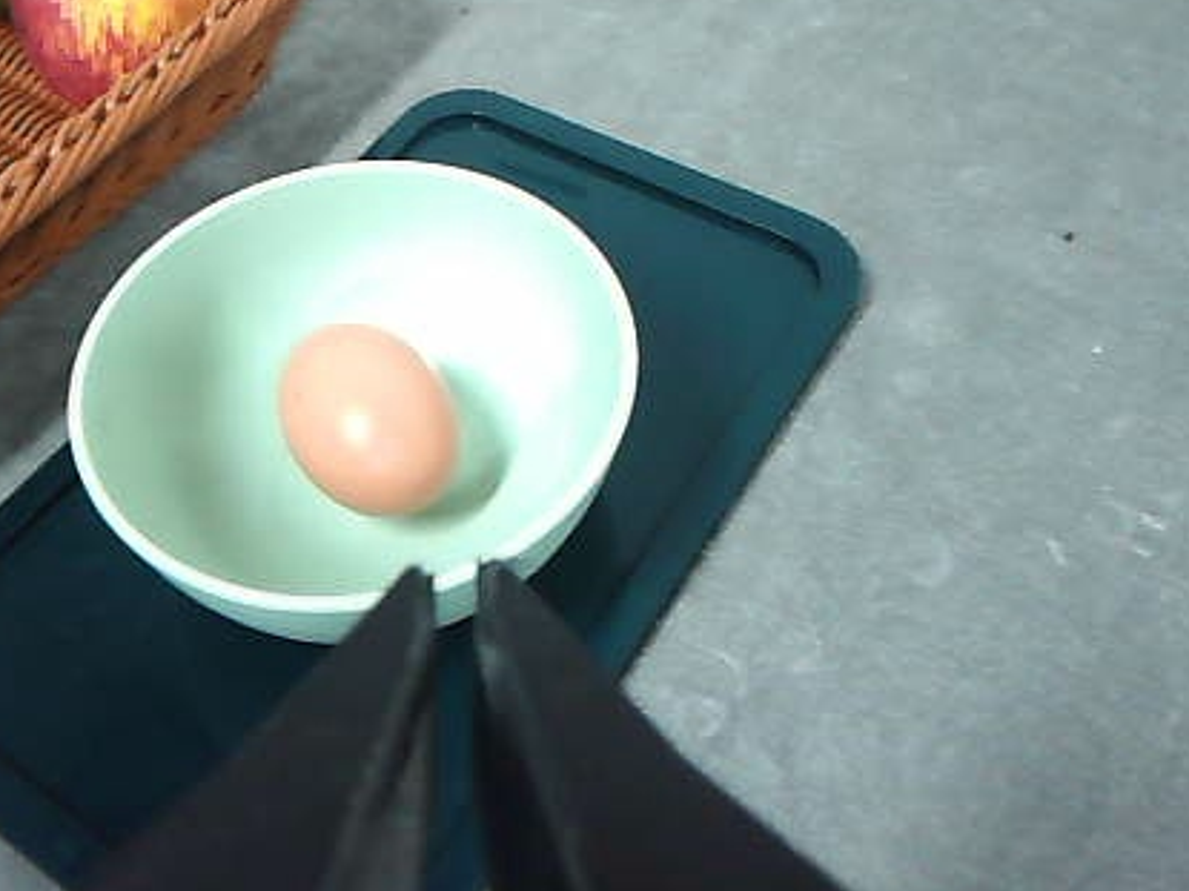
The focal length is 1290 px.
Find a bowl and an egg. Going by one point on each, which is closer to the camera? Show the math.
Bowl: pixel (456, 259), depth: about 35.6 cm
Egg: pixel (365, 408), depth: about 32.3 cm
Depths: 32.3 < 35.6
Closer: egg
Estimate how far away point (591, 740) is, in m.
0.09
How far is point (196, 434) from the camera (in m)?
0.35
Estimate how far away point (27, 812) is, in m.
0.30
